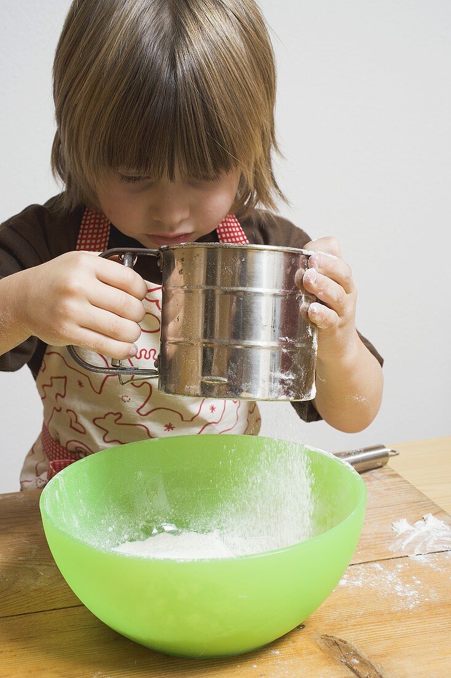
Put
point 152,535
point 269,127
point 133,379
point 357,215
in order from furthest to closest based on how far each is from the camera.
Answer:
point 357,215 > point 269,127 > point 152,535 > point 133,379

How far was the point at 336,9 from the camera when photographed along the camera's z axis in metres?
1.54

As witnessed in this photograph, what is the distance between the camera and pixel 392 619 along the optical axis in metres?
0.48

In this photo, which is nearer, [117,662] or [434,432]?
[117,662]

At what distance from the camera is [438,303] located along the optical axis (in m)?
1.85

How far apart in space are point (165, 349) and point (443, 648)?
0.30 metres

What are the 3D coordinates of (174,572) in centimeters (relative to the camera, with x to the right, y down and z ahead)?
(-3, 15, 39)

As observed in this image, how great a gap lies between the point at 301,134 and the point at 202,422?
3.23ft

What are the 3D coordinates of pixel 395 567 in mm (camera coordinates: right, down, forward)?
(153, 205, 559)

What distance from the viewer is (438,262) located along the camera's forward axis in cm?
183

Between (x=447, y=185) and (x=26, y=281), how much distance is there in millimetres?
1502

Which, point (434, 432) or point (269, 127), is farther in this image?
point (434, 432)

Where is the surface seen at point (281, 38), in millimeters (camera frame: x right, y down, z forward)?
(135, -723, 1493)

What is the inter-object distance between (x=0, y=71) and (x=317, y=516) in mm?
1167

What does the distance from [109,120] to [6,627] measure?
1.54 feet

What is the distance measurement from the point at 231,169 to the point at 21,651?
49cm

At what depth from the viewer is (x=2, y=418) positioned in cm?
146

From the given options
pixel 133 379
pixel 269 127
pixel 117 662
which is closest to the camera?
pixel 117 662

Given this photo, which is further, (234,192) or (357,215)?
(357,215)

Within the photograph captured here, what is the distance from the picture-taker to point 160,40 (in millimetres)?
611

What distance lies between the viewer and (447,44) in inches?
65.7

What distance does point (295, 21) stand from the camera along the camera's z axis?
1506 millimetres

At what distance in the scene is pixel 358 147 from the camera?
165cm
